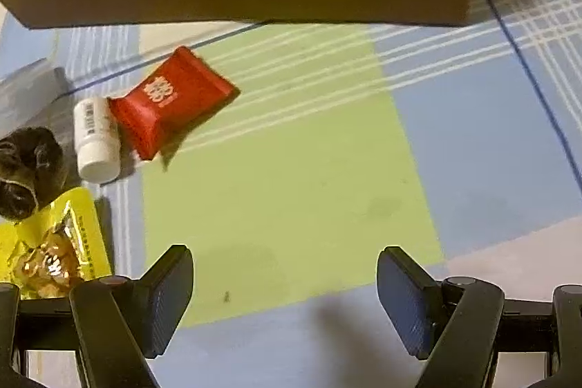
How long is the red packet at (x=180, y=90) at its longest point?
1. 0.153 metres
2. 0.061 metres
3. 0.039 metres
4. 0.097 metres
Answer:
2. 0.061 metres
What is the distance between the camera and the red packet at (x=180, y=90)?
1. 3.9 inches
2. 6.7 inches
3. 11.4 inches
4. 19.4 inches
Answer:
3. 11.4 inches
